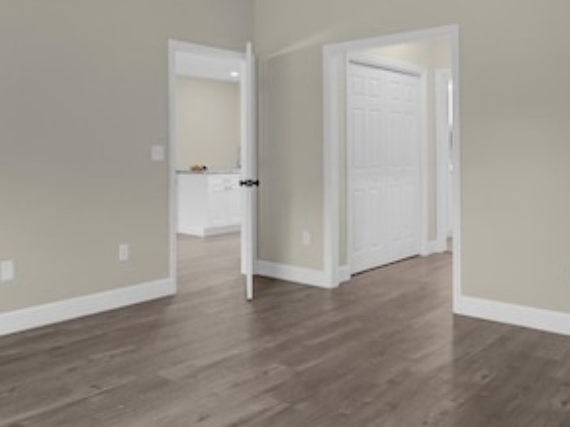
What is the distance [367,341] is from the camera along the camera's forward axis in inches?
153

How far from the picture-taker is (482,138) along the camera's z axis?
4.32 meters

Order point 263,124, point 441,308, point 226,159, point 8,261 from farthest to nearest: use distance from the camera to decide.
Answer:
point 226,159 → point 263,124 → point 441,308 → point 8,261

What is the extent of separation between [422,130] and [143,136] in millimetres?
3494

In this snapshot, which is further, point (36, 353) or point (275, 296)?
point (275, 296)

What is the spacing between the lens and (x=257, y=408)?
2885 mm

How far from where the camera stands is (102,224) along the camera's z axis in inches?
174

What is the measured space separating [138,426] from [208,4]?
3801 millimetres

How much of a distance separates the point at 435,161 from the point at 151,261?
151 inches

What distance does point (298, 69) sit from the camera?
538 centimetres

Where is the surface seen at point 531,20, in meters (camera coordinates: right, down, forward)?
(1.74, -1.38, 4.02)

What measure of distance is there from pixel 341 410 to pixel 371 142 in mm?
3519

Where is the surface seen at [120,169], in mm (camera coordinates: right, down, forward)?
(-1349, -368, 4501)

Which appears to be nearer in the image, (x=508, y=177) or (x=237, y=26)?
(x=508, y=177)

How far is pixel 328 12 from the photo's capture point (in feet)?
16.7

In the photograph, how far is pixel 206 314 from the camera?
4.44 metres

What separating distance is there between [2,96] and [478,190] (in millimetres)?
3513

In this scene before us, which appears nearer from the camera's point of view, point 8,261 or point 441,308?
point 8,261

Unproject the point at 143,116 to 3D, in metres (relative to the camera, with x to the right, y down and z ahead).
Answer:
(-1.20, -0.82, 4.62)

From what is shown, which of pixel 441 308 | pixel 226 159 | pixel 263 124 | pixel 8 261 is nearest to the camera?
pixel 8 261

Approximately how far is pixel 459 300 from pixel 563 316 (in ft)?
2.33

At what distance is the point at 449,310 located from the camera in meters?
4.61

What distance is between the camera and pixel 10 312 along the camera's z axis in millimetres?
3895
